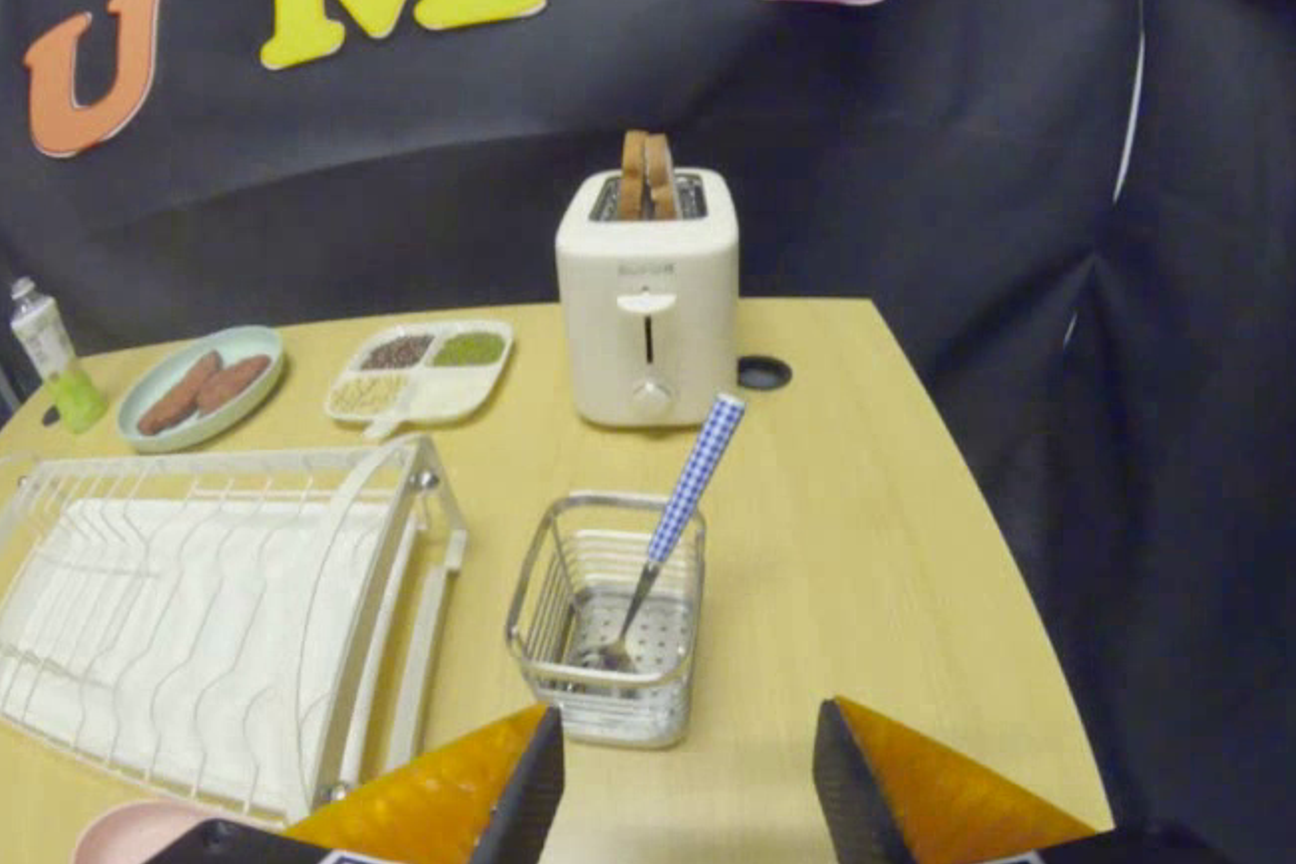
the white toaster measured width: 11.8 cm.
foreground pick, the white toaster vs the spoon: The spoon.
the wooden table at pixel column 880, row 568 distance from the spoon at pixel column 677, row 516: 15.2 cm.
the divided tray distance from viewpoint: 53.6 cm.
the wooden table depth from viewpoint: 37.1 cm.
